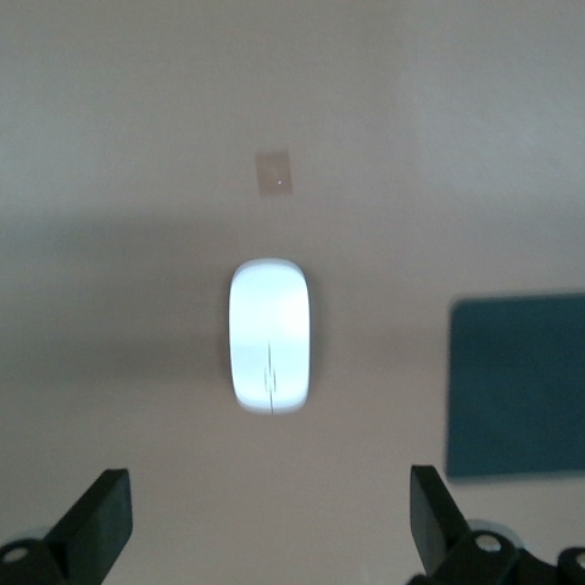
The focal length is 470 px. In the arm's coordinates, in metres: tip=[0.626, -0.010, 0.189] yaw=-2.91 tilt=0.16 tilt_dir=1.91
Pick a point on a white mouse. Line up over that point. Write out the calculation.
White mouse: at (269, 295)
Spot straight below the gripper: (283, 320)
Gap right in the image: about -0.009 m
Gap up in the image: about 0.018 m
Image right, in the arm's axes = (cos(yaw), sin(yaw)) = (cos(-2.91), sin(-2.91)) = (-0.973, -0.230)
Image up, in the arm's axes = (-sin(yaw), cos(yaw)) = (0.230, -0.973)
Move = gap right * image right + gap up * image up = -0.009 * (-0.973, -0.230) + 0.018 * (0.230, -0.973) = (0.013, -0.015) m
Goal = tip + move = (0.626, -0.010) + (0.013, -0.015) = (0.639, -0.025) m
Length of the move = sqrt(0.013^2 + (-0.015)^2) = 0.01985 m
Lined up already (within 0.02 m)? 0.01985 < 0.02, so yes
